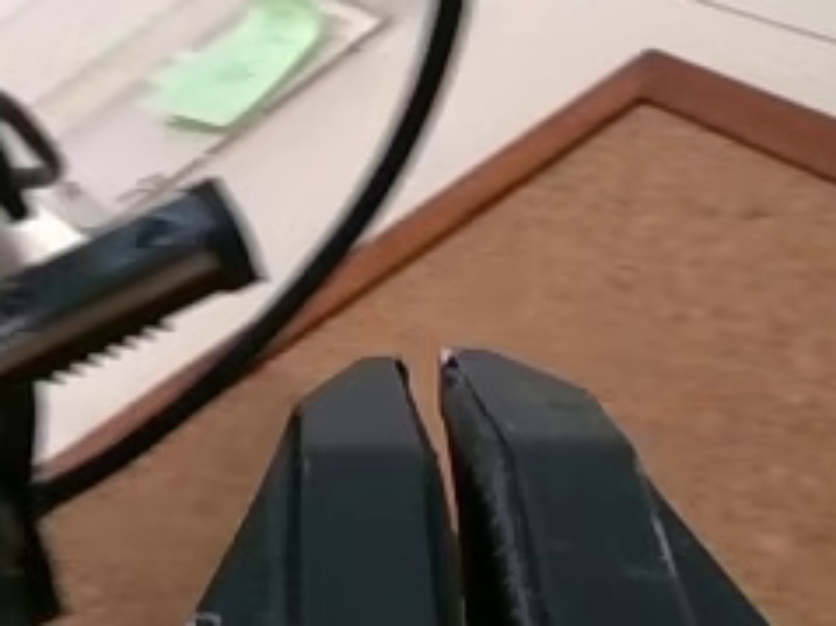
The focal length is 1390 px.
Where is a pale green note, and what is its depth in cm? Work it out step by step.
Location: (222, 82)
Endpoints: (171, 119), (315, 3)
Size in pixels = √((315 - 171)² + (119 - 3)²) = 185 px
Physical size ≈ 7.0 cm
Distance from the camera = focal length × physical size / size in pixels = 1390 × 7.0 / 185 = 52.6 cm
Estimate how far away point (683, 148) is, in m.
0.36
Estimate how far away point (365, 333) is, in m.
0.35
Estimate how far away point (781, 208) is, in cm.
32.1
